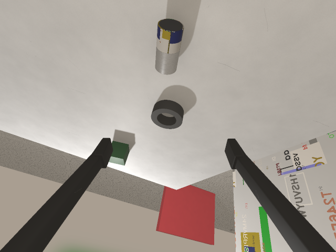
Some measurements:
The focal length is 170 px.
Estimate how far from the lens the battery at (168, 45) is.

Around 6.8 in.

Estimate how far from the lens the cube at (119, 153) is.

Around 15.8 in.

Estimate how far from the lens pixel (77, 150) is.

Around 20.1 in.

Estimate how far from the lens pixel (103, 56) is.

Around 9.0 in.

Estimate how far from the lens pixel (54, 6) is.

Around 7.4 in.

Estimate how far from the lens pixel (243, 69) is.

Around 8.2 in.

